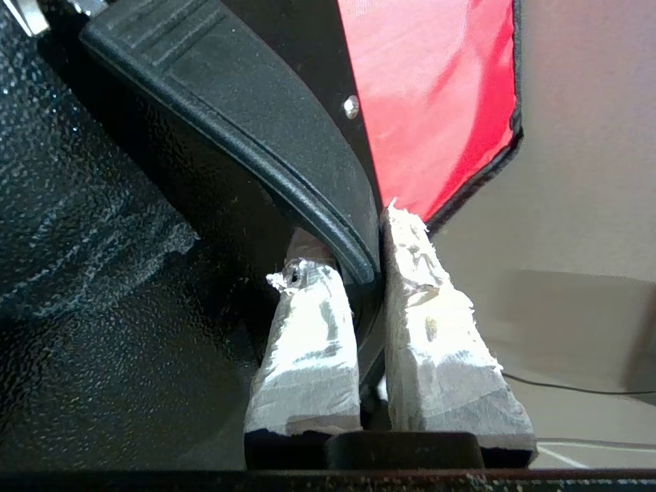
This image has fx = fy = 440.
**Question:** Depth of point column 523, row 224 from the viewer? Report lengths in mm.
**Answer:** 417 mm

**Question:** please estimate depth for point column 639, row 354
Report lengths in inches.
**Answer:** 17.7 in

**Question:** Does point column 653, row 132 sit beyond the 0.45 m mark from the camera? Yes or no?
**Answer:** no

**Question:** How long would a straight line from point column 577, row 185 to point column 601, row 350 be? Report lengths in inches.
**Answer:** 8.4 in

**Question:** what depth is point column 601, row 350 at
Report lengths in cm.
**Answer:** 47.2 cm

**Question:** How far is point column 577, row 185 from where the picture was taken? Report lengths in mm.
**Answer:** 366 mm

